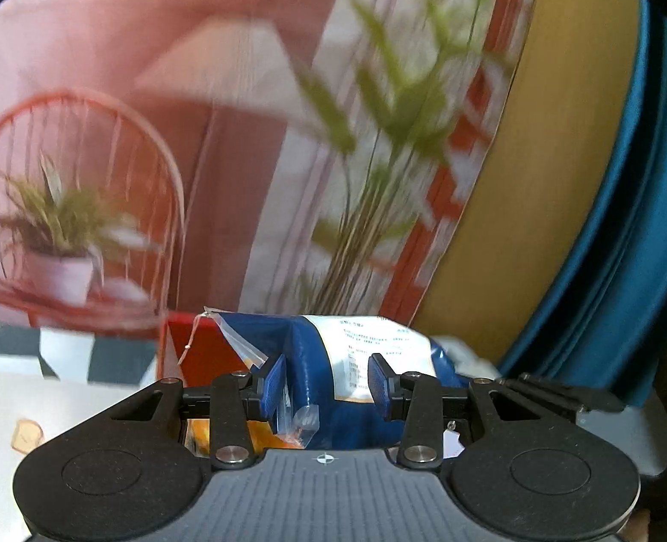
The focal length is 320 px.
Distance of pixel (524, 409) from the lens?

~73 millimeters

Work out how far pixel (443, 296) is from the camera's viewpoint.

~687 millimeters

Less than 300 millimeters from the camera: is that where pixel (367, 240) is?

no

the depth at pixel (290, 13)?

~328 millimeters

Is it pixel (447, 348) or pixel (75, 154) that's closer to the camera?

pixel (75, 154)

